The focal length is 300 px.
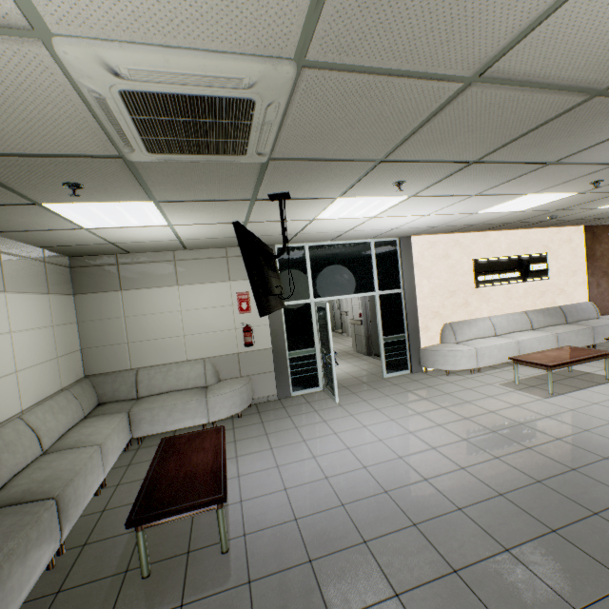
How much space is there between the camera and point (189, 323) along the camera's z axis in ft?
19.9

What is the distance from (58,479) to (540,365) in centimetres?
706

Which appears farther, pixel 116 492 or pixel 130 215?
pixel 116 492

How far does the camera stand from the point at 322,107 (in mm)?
1793

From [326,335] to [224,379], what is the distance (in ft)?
7.52

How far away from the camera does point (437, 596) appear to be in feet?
7.02

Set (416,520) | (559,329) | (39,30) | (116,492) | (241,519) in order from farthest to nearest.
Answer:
(559,329) > (116,492) > (241,519) > (416,520) > (39,30)

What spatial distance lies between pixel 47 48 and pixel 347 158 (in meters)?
1.93

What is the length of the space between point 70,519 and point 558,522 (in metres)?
4.49

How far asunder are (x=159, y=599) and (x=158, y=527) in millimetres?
852

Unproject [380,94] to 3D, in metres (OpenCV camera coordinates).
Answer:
(0.43, -1.19, 1.73)

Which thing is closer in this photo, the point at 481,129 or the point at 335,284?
the point at 481,129

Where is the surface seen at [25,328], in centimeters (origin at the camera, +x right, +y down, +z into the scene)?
(-372, 32, 405)

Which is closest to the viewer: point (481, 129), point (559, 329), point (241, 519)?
point (481, 129)

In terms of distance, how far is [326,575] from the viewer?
2.38 metres

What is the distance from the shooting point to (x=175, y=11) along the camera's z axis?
1.12 m

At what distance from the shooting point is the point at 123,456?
4.69 metres

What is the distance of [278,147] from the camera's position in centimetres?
222

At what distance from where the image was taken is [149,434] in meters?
5.05

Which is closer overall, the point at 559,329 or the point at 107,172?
the point at 107,172

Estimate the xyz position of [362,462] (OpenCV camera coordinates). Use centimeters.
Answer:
(73, 200, 385)

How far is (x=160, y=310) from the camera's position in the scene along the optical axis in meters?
5.91

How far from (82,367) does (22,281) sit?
204cm
